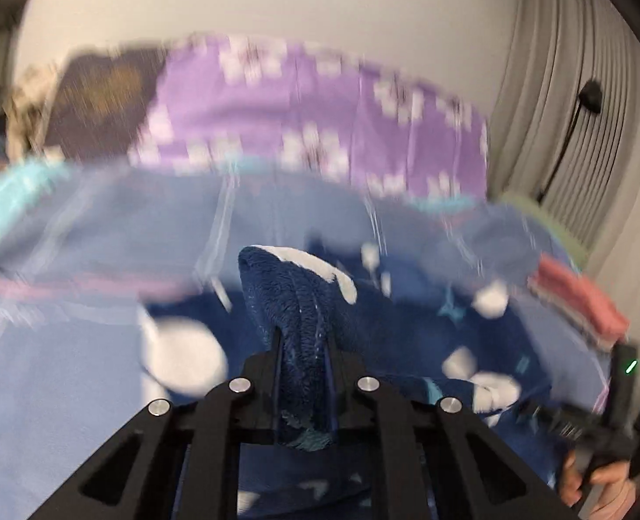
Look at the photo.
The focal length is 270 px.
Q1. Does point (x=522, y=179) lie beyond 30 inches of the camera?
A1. yes

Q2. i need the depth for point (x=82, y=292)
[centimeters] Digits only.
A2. 22.5

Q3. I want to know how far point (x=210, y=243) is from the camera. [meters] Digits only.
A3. 0.410

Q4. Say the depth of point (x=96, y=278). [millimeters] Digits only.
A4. 249

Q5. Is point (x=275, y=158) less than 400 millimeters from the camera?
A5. no

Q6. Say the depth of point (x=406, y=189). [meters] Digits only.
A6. 0.987

